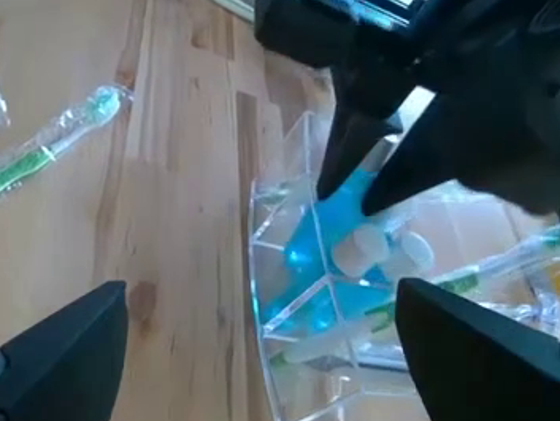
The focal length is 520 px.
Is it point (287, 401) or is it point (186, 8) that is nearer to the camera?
point (287, 401)

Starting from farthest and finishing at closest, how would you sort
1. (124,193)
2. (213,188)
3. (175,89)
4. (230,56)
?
(230,56), (175,89), (213,188), (124,193)

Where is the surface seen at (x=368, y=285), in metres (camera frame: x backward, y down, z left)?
(-0.275, 0.039, -0.045)

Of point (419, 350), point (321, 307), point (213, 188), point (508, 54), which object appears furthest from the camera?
point (213, 188)

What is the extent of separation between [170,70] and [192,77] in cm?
2.0

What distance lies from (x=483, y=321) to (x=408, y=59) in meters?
0.149

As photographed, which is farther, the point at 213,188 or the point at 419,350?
the point at 213,188

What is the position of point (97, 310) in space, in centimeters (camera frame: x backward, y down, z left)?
(-8.5, 1.7, 3.1)

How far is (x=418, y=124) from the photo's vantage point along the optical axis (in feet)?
0.818

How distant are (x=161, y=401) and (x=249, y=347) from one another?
6.6 cm

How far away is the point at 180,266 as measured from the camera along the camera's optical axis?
1.032ft

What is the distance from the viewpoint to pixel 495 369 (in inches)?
3.11

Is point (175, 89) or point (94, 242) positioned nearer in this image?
point (94, 242)

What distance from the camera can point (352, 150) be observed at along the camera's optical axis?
0.805 ft

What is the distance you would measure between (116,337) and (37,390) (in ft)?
0.105

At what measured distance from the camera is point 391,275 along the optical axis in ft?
0.915

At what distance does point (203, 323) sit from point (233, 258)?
2.16 inches

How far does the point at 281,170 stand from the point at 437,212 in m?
0.168

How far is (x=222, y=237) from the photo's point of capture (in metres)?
0.345

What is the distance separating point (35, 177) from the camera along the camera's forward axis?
0.968 feet

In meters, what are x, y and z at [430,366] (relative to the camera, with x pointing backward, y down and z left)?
(-0.097, 0.028, -0.027)

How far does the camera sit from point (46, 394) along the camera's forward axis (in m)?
0.064

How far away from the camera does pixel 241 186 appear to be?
0.383 meters
